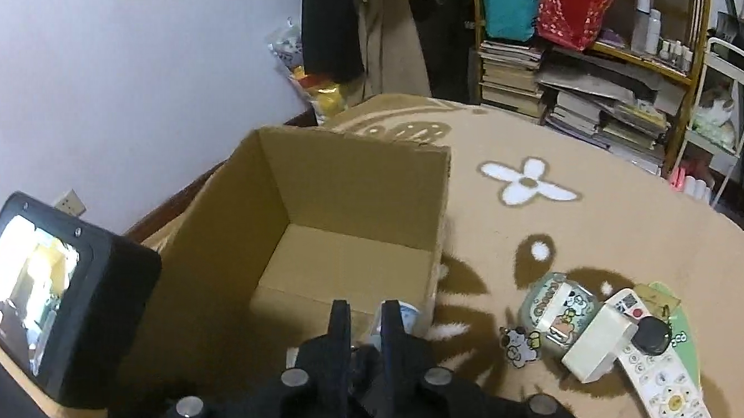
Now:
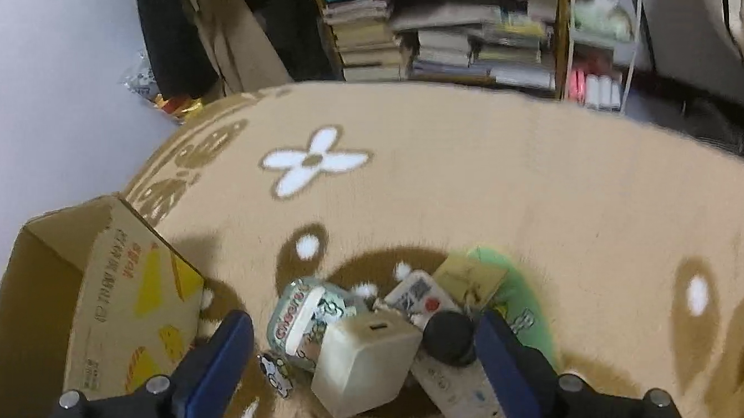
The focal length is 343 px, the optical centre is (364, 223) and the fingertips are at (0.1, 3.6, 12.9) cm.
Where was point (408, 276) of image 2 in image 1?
[618, 291]
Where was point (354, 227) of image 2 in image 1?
[575, 246]
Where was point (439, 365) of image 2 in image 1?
[639, 354]
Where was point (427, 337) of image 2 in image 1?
[637, 333]
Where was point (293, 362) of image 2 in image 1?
[545, 336]
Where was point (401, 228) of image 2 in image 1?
[608, 257]
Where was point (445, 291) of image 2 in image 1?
[645, 305]
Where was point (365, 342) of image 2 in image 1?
[628, 322]
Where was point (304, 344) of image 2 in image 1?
[557, 323]
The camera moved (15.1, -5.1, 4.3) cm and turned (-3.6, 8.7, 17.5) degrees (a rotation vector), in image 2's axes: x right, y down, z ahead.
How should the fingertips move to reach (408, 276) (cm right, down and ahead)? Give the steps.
Match in image 1: (618, 291)
Lens distortion: too large to triangulate
Estimated depth: about 20.0 cm
Right of the camera = (x - centre x) * depth / focal length = (408 - 364) * 20.0 / 343 = 2.6 cm
Down from the camera = (y - centre y) * depth / focal length = (276 - 223) * 20.0 / 343 = 3.1 cm
From the fingertips = (right, down, depth) - fingertips = (2.6, 3.1, 20.0) - (0.1, 3.6, 12.9) = (2.5, -0.5, 7.1) cm
Between the fingers? no
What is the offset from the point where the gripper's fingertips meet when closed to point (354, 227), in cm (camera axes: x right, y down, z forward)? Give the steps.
Match in image 1: (575, 246)
Lens distortion: too large to triangulate
Estimated depth: about 25.1 cm
Right of the camera = (x - centre x) * depth / focal length = (354 - 364) * 25.1 / 343 = -0.7 cm
Down from the camera = (y - centre y) * depth / focal length = (227 - 223) * 25.1 / 343 = 0.3 cm
From the fingertips = (right, down, depth) - fingertips = (-0.7, 0.3, 25.1) - (0.1, 3.6, 12.9) = (-0.8, -3.3, 12.2) cm
Between the fingers? no
